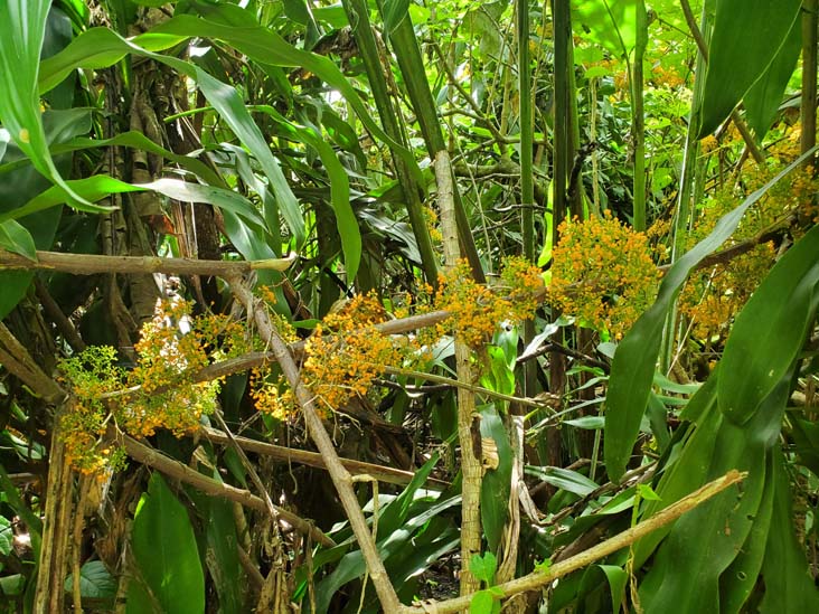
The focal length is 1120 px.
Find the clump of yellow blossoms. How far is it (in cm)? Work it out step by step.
Pixel: (374, 350)
Opposite edges: (253, 397), (539, 274)
Apparent size = √((539 - 253)² + (397 - 274)²) = 311 px
Real size ≈ 40.8 cm
Distance = focal length · real size / apparent size = 1120 · 40.8 / 311 = 146.9 cm
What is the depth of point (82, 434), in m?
1.424
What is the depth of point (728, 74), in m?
1.339
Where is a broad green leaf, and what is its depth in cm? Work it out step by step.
Pixel: (215, 30)
Opposite edges: (44, 60), (413, 158)
Apparent size = √((413 - 44)² + (158 - 60)²) = 382 px
Real size ≈ 49.6 cm
Distance = focal length · real size / apparent size = 1120 · 49.6 / 382 = 145.4 cm
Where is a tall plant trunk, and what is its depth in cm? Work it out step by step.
Pixel: (462, 396)
Opposite edges: (442, 151), (476, 587)
Apparent size = √((476 - 442)² + (587 - 151)²) = 437 px
Real size ≈ 59.4 cm
Distance = focal length · real size / apparent size = 1120 · 59.4 / 437 = 152.2 cm
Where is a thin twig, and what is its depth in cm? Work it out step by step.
Pixel: (596, 550)
Opposite edges: (398, 611), (744, 476)
Apparent size = √((744 - 398)² + (611 - 476)²) = 371 px
Real size ≈ 41.2 cm
Distance = focal length · real size / apparent size = 1120 · 41.2 / 371 = 124.4 cm
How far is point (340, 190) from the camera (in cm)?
149.1
